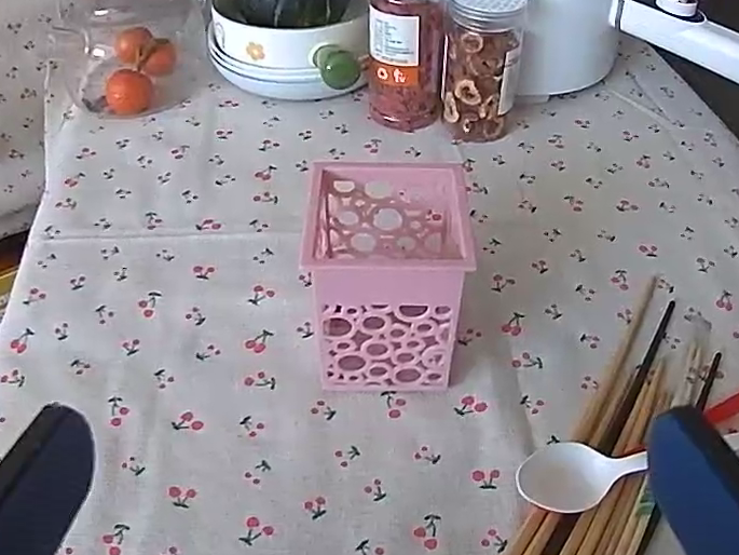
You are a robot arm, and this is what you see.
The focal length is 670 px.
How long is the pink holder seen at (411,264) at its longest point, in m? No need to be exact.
around 0.12 m

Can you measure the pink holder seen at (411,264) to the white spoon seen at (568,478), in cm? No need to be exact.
around 13 cm

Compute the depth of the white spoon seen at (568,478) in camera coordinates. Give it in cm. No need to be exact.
around 29 cm

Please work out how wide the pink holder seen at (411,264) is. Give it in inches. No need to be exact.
around 3 in

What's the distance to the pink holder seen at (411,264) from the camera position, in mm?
around 287 mm

